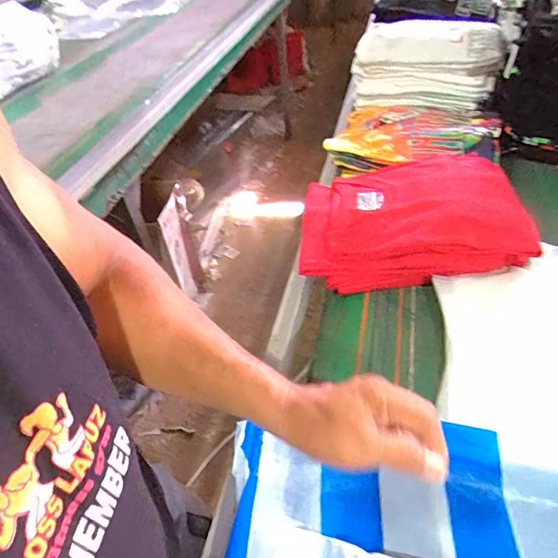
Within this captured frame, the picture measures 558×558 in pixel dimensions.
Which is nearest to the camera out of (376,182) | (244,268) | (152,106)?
(376,182)

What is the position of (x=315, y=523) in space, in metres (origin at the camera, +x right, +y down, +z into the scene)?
(0.034, 0.226, 0.385)

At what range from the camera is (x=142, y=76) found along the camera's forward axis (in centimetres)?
129.2

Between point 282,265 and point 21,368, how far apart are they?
1.759 m

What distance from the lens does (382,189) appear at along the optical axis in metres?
0.662

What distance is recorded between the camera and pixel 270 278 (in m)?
1.889

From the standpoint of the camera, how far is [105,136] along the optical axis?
3.587 ft

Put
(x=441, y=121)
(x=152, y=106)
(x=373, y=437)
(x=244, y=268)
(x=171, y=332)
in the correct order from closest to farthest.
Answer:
(x=373, y=437) → (x=171, y=332) → (x=441, y=121) → (x=152, y=106) → (x=244, y=268)

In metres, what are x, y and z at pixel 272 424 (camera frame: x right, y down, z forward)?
(-0.006, 0.120, 0.343)

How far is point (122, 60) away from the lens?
1399 mm

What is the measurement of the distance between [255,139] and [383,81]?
2.006 m

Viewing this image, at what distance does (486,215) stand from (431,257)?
3.62 inches

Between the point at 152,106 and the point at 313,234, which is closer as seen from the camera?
the point at 313,234

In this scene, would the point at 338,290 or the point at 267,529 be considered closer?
the point at 267,529

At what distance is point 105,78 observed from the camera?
1236mm

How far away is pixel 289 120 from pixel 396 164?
2.097 meters

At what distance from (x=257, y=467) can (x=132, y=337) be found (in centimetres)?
17.9

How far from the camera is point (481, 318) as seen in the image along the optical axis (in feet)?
1.827

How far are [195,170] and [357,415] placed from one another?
7.746ft

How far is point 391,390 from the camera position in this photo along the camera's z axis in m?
0.341

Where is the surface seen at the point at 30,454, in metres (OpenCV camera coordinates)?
(-0.111, 0.079, 0.186)

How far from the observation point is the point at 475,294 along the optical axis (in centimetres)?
55.6

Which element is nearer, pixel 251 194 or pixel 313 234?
pixel 313 234
